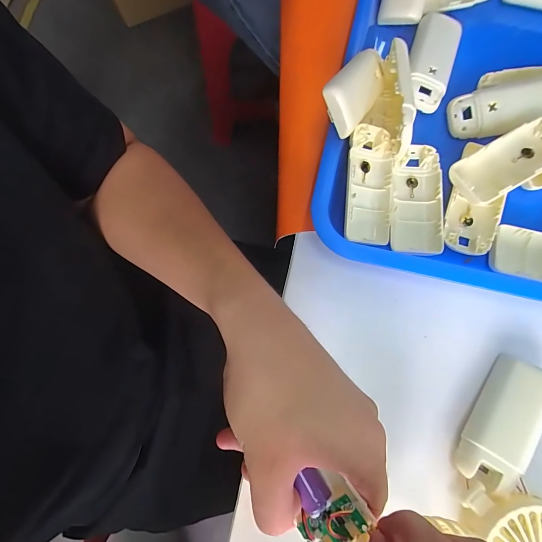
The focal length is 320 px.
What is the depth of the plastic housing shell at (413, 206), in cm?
29.8
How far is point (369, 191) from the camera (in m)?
0.27
